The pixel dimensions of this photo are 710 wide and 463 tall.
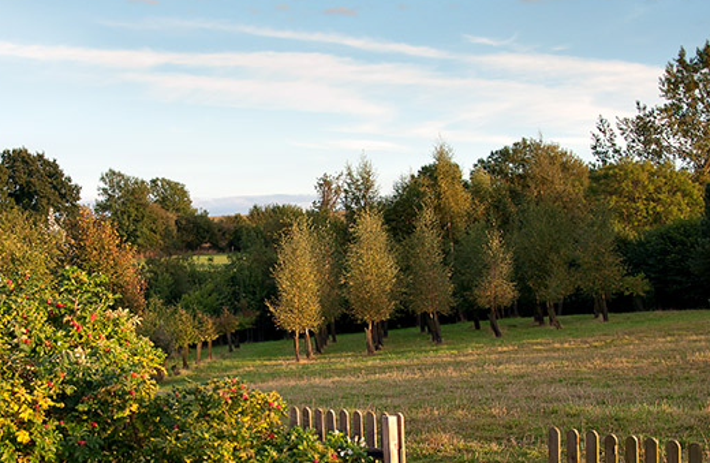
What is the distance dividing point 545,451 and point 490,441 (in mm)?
1536

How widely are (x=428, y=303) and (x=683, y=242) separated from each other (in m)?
19.9

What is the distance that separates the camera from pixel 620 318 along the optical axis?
149ft

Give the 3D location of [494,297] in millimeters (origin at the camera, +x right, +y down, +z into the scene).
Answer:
(6980, 3348, 41789)

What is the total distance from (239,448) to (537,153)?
57627 millimetres

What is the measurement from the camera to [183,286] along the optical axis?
61.1m

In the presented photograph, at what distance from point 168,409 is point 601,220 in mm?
41773

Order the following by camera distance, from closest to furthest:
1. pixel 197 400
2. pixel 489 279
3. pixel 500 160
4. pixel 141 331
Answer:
pixel 197 400 < pixel 141 331 < pixel 489 279 < pixel 500 160

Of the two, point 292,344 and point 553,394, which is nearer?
point 553,394

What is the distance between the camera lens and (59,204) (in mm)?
72960

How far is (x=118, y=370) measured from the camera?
6.25 meters

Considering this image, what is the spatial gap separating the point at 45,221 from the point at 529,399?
52.5 m

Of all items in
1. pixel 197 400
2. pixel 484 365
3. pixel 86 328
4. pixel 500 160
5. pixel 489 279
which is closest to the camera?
pixel 197 400

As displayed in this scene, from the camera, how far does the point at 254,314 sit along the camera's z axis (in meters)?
59.0

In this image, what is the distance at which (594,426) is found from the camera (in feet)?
44.9

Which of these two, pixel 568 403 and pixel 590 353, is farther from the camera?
pixel 590 353

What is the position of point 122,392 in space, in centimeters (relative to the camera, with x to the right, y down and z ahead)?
(-172, 119, 584)

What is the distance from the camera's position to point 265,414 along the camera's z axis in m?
5.87

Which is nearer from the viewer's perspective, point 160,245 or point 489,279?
point 489,279

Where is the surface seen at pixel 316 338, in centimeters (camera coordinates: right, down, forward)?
(-233, 636, 4831)

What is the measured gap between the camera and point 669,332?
35.1 m

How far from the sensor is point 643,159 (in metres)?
73.0

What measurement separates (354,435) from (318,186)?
176 ft
